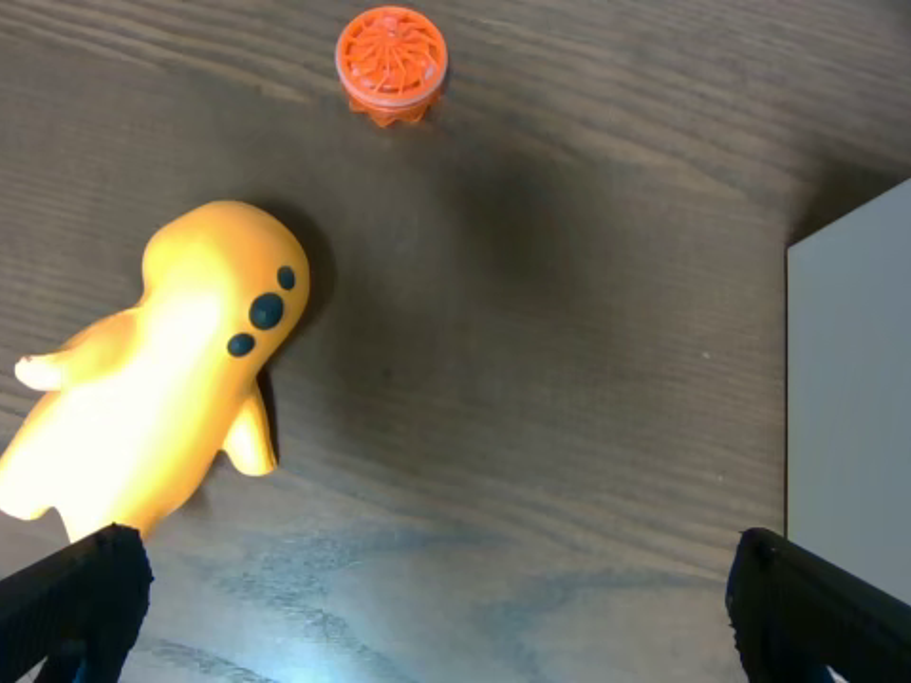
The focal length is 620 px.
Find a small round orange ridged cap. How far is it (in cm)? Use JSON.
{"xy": [390, 46], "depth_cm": 28.3}
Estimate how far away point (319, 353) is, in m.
0.28
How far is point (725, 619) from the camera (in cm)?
26.3
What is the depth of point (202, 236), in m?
0.22
